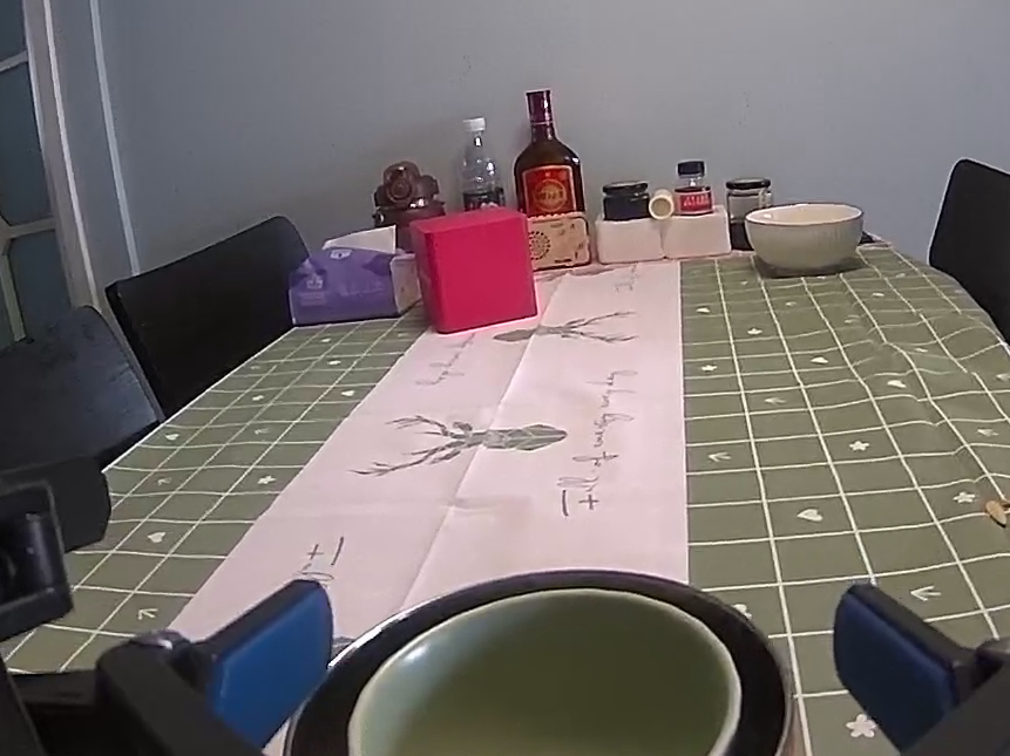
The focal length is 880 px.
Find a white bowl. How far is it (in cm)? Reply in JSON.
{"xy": [802, 235], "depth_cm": 101.7}
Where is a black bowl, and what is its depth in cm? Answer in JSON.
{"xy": [770, 709], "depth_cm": 19.7}
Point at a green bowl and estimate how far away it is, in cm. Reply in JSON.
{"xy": [553, 709], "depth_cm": 24.8}
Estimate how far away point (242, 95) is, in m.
1.308
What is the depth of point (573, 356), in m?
0.855
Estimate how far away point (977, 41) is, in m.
1.168
